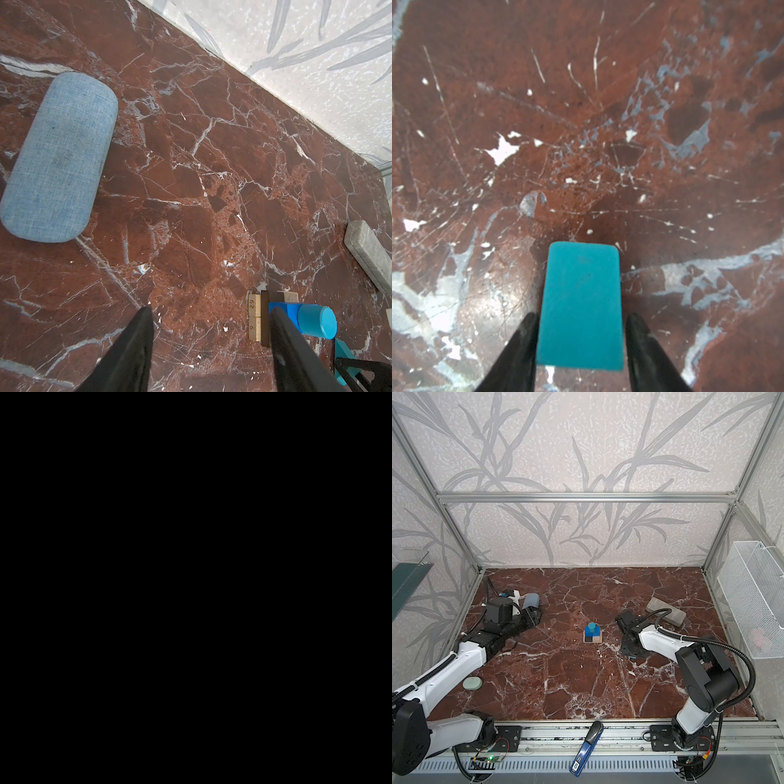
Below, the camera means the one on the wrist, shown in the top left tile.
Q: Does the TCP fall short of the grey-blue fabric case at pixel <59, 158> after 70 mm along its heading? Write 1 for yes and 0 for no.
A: 1
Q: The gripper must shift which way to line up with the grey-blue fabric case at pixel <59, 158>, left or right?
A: Left
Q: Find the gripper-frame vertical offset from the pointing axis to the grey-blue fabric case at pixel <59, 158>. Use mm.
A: 31 mm up
